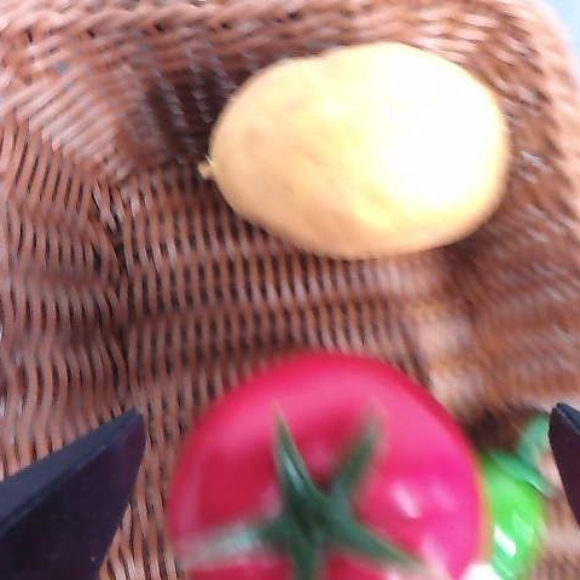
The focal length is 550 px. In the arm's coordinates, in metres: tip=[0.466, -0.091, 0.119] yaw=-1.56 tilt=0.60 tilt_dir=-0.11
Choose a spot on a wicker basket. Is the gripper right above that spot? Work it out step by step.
Wicker basket: at (116, 290)
Spot straight below the gripper: (350, 422)
Offset right in the image ~ -0.082 m
Offset up in the image ~ 0.049 m
Image right, in the arm's axes = (cos(yaw), sin(yaw)) = (cos(-1.56), sin(-1.56)) = (0.011, -1.000)
Image up, in the arm's axes = (-sin(yaw), cos(yaw)) = (1.000, 0.011)
Move = offset right * image right + offset up * image up = -0.082 * (0.011, -1.000) + 0.049 * (1.000, 0.011) = (0.048, 0.083) m
Goal = tip + move = (0.466, -0.091) + (0.048, 0.083) = (0.514, -0.008) m
Length of the move = sqrt(0.048**2 + 0.083**2) = 0.096 m
Lined up (within 0.02 m)? 0.096 >= 0.02, so no
